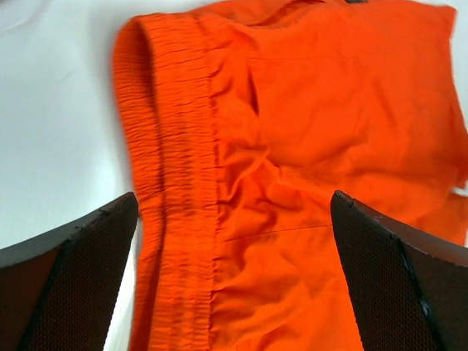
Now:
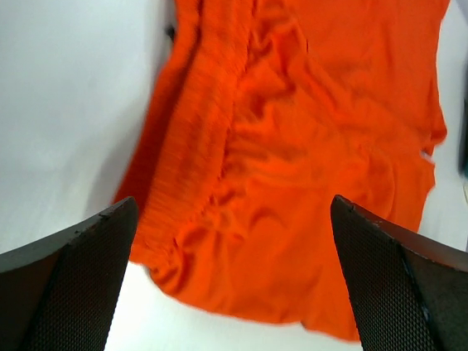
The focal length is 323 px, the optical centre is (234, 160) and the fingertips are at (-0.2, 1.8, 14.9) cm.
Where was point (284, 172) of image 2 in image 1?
[276, 312]
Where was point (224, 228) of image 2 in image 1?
out of view
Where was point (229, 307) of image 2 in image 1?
out of view
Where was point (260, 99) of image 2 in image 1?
[240, 247]
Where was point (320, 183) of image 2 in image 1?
[323, 295]
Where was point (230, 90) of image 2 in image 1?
[206, 255]
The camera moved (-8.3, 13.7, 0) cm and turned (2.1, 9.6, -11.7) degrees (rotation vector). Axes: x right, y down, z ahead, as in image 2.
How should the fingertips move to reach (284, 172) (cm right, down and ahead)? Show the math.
In image 1: (276, 312)
Lens distortion: small
Without the rotation = (276, 312) rotated by (-2.1, -9.6, 11.7) degrees = (189, 327)
Shift in y = 327 − 172 = 155 px
Pixels from centre = 327 − 160 = 167 px
Depth = (focal length × move down − pixels from centre × move ahead) ÷ shift = (323 × 13.7 − 167 × 0) ÷ 155 = (4425.1 − 0) ÷ 155 = 4425.1 ÷ 155 = 28.5 cm
Right of the camera = (x − centre x) × depth ÷ focal length = (284 − 234) × 28.5 ÷ 323 = 4.4 cm
Down from the camera = (y − centre y) × depth ÷ focal length = (172 − 160) × 28.5 ÷ 323 = 1.1 cm
Offset = (right, down, depth) − fingertips = (4.4, 1.1, 28.5) − (-0.2, 1.8, 14.9) = (4.6, -0.7, 13.6) cm
Between the fingers? no
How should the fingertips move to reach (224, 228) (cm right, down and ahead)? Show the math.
In image 1: out of view, so can't triangulate
Estimated depth ≈ 25.2 cm
Right of the camera = (x − centre x) × depth ÷ focal length = (224 − 234) × 25.2 ÷ 323 = -0.8 cm
Down from the camera = (y − centre y) × depth ÷ focal length = (228 − 160) × 25.2 ÷ 323 = 5.3 cm
Offset = (right, down, depth) − fingertips = (-0.8, 5.3, 25.2) − (-0.2, 1.8, 14.9) = (-0.6, 3.5, 10.3) cm
Between the fingers? no
